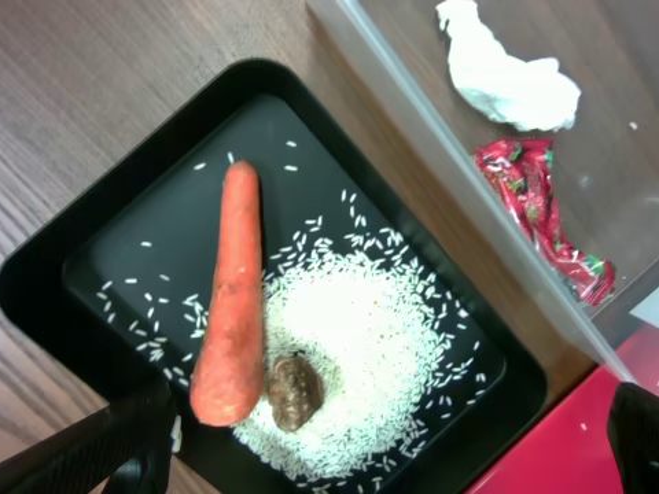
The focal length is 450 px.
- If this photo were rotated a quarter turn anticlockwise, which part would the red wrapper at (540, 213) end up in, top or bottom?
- Top.
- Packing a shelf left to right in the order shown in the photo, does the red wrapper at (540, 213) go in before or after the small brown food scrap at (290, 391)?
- After.
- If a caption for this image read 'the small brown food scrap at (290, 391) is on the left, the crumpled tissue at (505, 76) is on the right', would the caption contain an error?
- No.
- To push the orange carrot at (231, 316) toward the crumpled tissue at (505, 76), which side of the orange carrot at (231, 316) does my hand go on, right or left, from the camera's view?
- Left.
